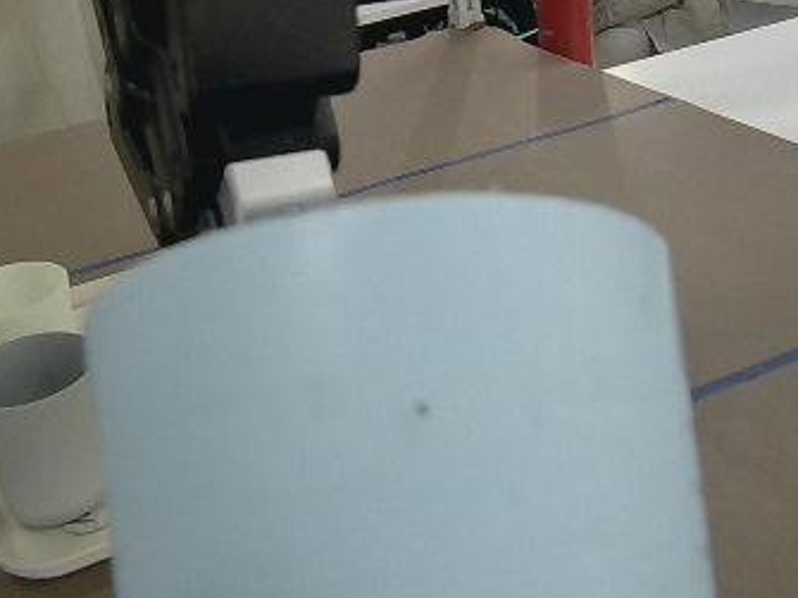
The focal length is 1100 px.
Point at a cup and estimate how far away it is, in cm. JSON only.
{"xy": [51, 489], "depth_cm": 57.3}
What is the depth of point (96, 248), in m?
0.932
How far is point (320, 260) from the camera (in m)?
0.131
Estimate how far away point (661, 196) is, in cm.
86.5
